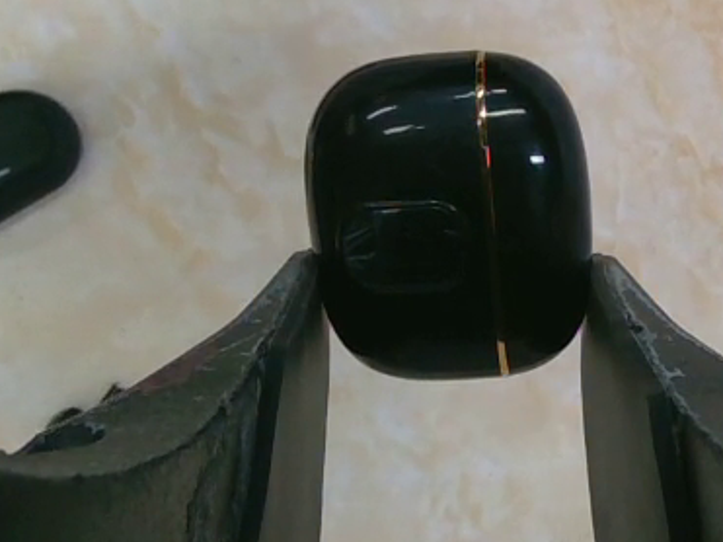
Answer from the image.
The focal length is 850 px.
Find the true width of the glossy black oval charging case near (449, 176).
4.3 cm
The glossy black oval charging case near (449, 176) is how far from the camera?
12.4 cm
